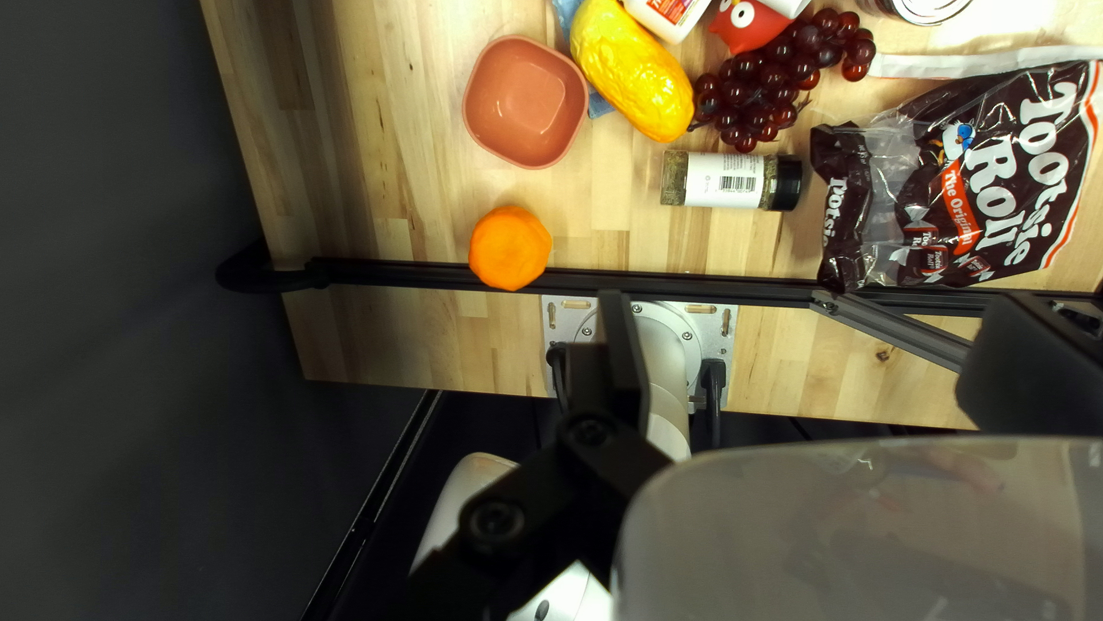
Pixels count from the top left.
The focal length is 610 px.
width (the orange located at 511,238) (meters):
0.069
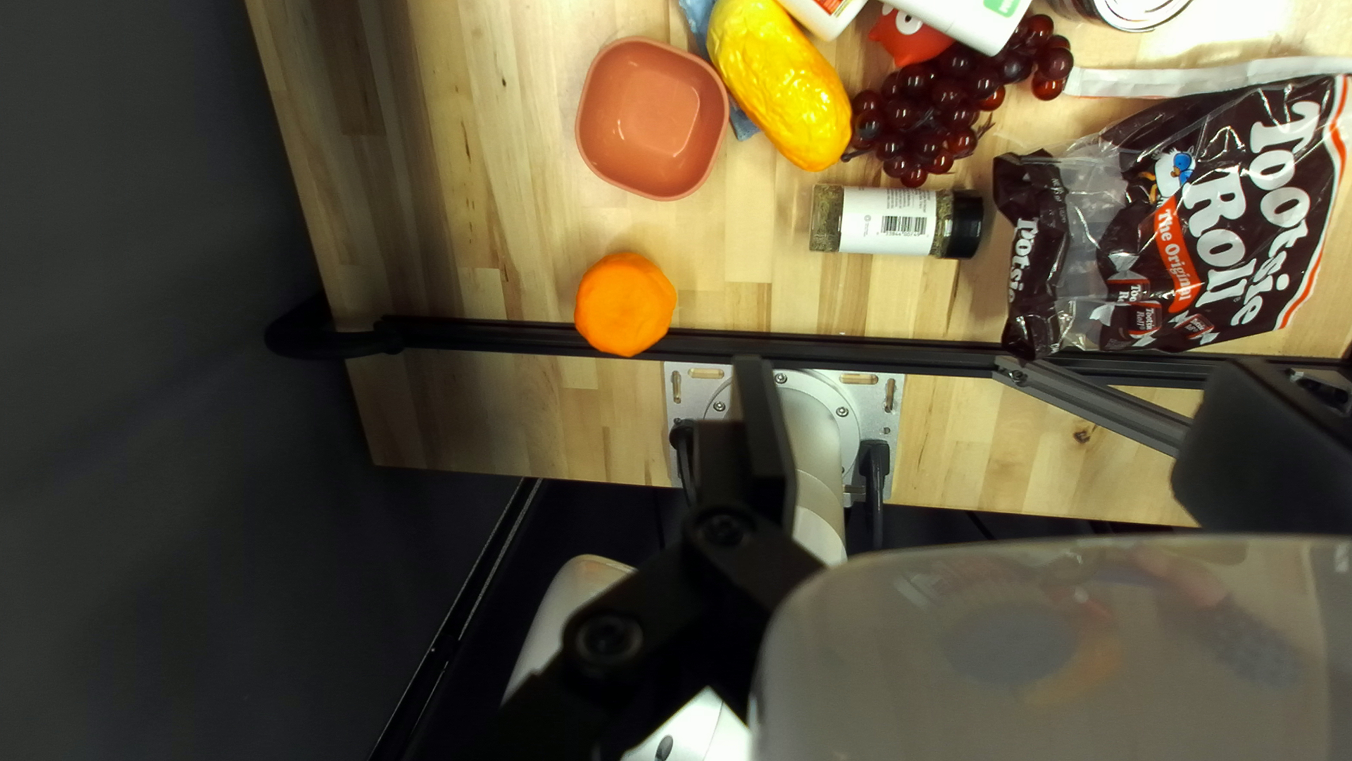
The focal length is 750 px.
width (the pink bowl) (meters):
0.095
